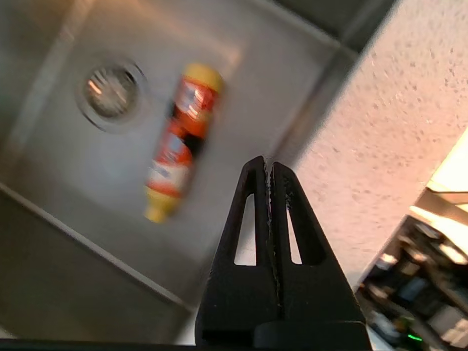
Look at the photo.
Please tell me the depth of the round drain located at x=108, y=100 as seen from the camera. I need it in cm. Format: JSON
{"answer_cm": 49.4}
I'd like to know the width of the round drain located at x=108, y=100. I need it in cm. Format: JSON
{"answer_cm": 9.3}
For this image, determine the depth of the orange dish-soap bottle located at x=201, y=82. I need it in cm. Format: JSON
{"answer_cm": 43.2}
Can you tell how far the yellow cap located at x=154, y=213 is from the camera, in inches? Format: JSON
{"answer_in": 18.4}
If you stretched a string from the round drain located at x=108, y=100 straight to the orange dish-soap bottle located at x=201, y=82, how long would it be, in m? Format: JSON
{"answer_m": 0.162}
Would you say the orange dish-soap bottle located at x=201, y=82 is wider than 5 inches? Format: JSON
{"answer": false}
